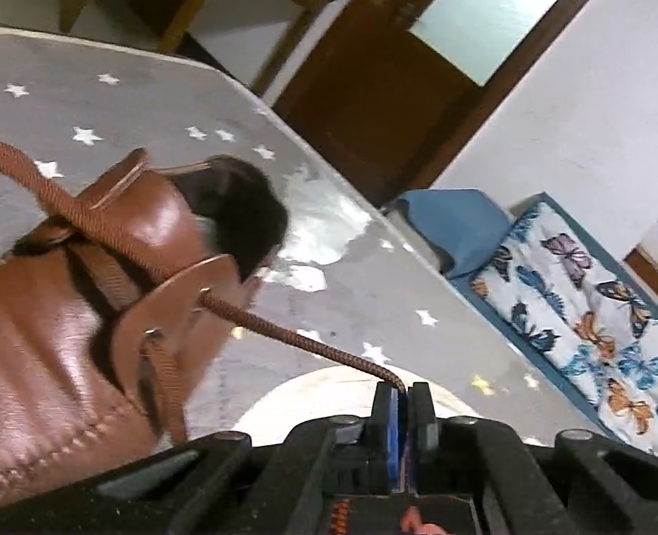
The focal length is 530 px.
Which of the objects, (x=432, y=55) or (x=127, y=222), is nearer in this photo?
(x=127, y=222)

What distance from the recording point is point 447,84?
2298 mm

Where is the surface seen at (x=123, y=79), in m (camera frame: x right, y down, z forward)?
(-0.212, -0.186, 0.477)

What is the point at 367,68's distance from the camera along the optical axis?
247.1cm

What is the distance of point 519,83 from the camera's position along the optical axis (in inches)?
75.73

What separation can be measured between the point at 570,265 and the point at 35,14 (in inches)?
103.40

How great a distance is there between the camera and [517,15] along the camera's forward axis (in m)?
2.13

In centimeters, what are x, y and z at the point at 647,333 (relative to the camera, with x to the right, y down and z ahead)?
(110.7, 23.7, 158.5)

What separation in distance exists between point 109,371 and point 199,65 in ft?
1.88

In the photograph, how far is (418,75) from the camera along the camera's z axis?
2357 mm

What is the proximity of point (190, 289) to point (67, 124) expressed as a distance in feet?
0.86

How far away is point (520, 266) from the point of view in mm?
1693

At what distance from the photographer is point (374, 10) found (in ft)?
7.44

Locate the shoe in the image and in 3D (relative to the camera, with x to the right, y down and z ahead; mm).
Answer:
(18, 345), at (-105, 26, 153)

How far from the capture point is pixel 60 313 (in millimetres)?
163

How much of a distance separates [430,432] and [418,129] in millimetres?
2413

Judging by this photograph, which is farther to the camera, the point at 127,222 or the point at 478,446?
the point at 127,222

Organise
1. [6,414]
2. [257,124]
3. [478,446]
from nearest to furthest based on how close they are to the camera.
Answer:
1. [478,446]
2. [6,414]
3. [257,124]
